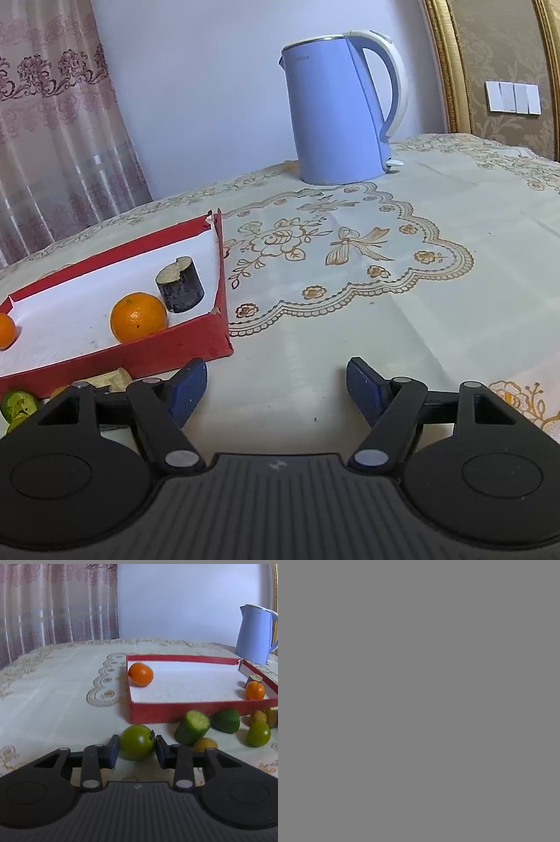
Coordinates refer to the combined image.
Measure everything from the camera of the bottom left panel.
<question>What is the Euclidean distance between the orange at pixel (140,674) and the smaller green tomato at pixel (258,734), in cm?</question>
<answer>approximately 19.9 centimeters</answer>
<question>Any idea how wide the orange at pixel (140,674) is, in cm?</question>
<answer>approximately 4.5 centimeters</answer>
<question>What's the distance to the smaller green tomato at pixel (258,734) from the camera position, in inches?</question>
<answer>approximately 6.0 inches</answer>
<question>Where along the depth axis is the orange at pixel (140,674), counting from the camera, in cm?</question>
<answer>approximately 26.1 centimeters</answer>
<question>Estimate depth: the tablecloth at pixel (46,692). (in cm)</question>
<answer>approximately 26.9 centimeters</answer>
